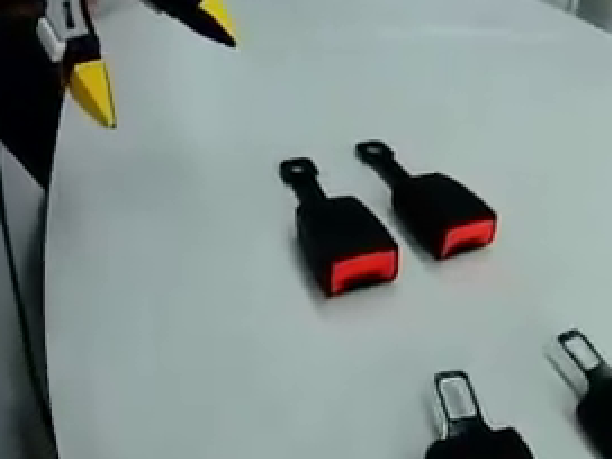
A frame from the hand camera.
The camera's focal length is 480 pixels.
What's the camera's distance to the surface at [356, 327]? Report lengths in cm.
approximately 28.9 centimetres
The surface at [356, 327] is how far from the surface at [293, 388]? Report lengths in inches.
approximately 2.3 inches
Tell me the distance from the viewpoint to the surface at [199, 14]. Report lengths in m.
approximately 0.295 metres
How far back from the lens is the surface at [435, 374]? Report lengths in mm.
approximately 260 millimetres
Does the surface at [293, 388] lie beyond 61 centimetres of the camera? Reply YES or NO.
NO
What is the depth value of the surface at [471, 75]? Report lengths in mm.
approximately 638 millimetres
